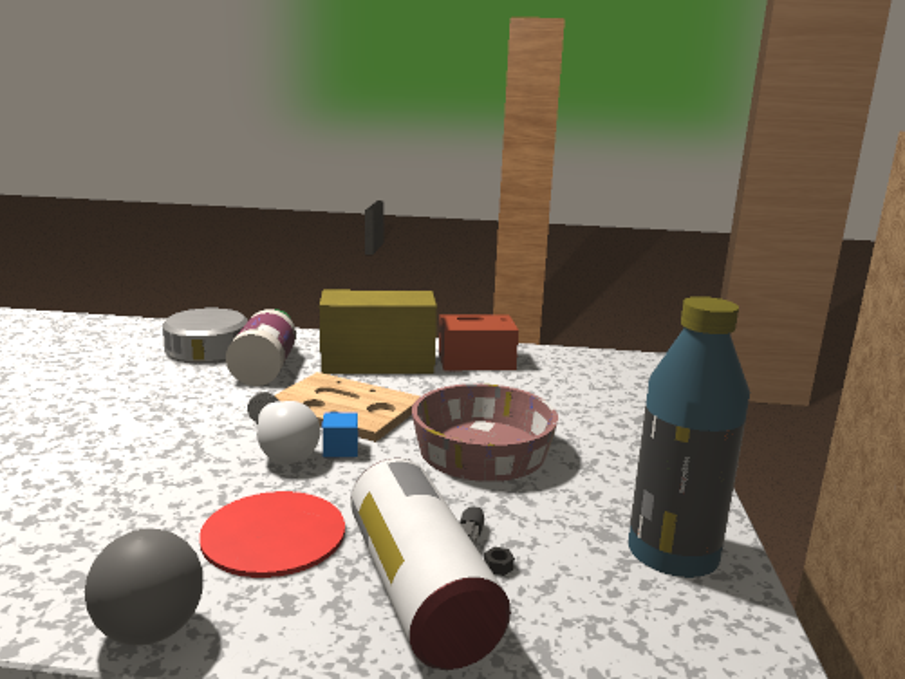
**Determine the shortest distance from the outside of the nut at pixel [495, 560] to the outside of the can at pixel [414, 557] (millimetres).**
21 mm

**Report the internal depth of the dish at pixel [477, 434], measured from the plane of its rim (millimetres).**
31 mm

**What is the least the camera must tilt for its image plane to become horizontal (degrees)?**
71 deg

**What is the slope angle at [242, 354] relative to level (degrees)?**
90 deg

